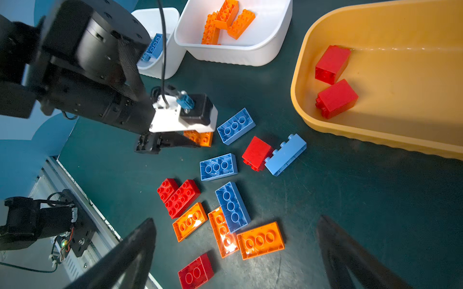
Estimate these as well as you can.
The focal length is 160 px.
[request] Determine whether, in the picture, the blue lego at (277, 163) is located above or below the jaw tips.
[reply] above
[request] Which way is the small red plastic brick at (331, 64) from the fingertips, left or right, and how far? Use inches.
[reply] right 6.0
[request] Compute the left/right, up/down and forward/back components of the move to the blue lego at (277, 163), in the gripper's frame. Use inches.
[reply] right 2.7, then down 1.9, then forward 5.4
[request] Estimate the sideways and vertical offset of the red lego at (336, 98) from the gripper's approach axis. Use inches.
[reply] right 5.9, then up 1.3
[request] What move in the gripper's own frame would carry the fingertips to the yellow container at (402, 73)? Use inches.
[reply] right 9.7, then up 2.4, then forward 7.3
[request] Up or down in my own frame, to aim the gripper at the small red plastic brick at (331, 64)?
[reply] up
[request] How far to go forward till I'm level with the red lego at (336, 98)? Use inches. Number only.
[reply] 6.7
